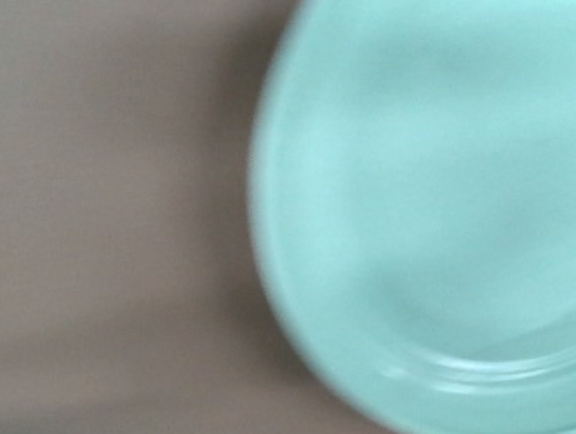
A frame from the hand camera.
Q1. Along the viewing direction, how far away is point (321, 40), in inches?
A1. approx. 7.3 in

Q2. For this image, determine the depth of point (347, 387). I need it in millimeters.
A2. approx. 219 mm

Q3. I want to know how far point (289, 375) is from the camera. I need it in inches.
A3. approx. 9.5 in

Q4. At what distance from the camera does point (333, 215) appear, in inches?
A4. approx. 8.4 in

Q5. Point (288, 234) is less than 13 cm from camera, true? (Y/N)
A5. N

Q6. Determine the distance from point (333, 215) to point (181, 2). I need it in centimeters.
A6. approx. 7.5 cm

